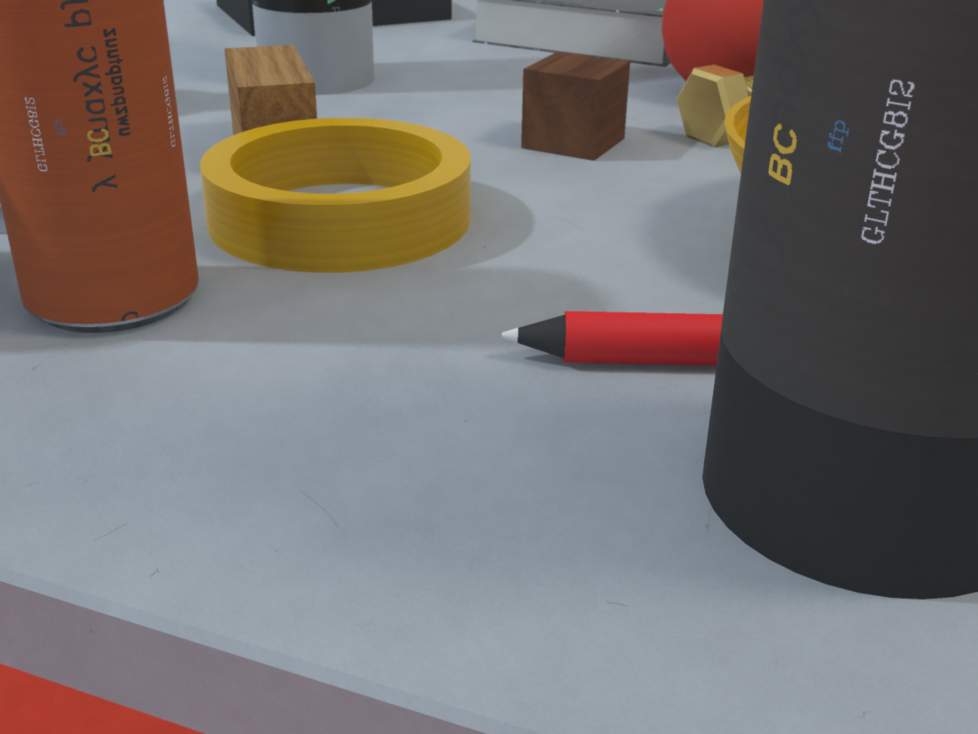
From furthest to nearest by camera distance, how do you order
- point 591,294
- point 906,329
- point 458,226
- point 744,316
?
1. point 458,226
2. point 591,294
3. point 744,316
4. point 906,329

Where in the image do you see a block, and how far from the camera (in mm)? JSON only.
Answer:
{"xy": [574, 104], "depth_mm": 466}

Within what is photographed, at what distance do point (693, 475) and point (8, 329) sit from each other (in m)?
0.207

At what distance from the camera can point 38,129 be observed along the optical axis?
11.63 inches

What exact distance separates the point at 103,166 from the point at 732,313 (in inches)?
6.96

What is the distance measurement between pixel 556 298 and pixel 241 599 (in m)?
0.162

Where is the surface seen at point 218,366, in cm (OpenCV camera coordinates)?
(-7.7, 0.0, 31.3)

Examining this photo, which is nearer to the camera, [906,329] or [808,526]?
[906,329]

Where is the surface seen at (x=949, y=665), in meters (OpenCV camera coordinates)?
(0.089, 0.058, 0.214)

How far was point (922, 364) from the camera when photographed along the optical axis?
205mm

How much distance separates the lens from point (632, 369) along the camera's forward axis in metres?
0.314

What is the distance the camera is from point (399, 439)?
0.922 feet

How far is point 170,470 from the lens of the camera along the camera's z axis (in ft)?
0.879

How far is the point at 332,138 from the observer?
43.5cm

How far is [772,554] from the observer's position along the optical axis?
0.788ft

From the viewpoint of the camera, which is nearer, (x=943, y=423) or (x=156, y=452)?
(x=943, y=423)

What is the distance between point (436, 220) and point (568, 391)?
10.2 cm

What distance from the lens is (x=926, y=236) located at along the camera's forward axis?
0.194 m
